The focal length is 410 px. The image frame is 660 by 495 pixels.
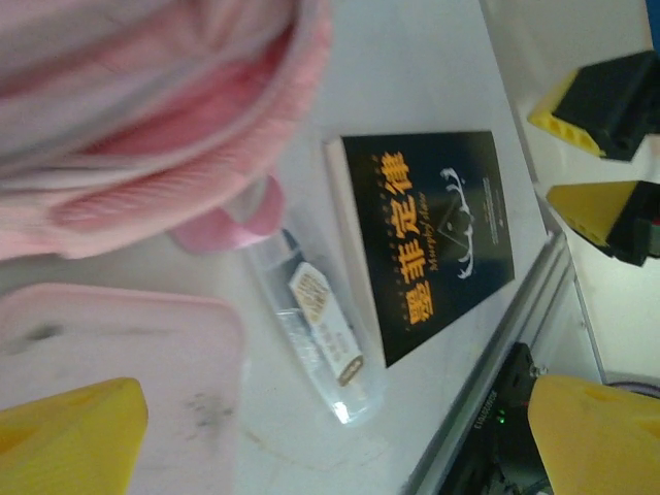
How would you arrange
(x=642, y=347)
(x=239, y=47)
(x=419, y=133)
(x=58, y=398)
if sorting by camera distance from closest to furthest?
(x=58, y=398) → (x=239, y=47) → (x=419, y=133) → (x=642, y=347)

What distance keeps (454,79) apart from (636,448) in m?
0.366

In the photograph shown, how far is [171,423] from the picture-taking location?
158 mm

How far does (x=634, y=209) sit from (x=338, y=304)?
8.83 inches

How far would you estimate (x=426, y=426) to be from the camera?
0.994 ft

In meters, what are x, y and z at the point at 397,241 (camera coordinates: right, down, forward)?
(0.045, -0.003, 0.270)

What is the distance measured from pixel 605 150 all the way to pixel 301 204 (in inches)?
7.04

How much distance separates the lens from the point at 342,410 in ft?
0.765

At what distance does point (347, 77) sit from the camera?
0.269 m

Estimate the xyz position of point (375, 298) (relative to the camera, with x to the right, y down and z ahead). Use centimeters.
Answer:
(2.8, 3.2, 25.2)

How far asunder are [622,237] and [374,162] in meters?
0.191

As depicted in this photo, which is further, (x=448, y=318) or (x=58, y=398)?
(x=448, y=318)

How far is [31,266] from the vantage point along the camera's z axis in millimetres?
144

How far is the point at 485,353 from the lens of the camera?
0.375m

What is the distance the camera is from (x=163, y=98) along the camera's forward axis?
0.120 m

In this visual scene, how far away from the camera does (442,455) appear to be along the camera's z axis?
316 millimetres

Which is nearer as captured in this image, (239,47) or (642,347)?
(239,47)

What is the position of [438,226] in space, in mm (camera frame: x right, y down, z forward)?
(82, -15, 306)

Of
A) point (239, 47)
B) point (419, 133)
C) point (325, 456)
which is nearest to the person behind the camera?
point (239, 47)

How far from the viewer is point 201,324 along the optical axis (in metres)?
0.166

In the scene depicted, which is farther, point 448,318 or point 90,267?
point 448,318

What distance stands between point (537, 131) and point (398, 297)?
1.208 ft

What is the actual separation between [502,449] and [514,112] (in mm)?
385
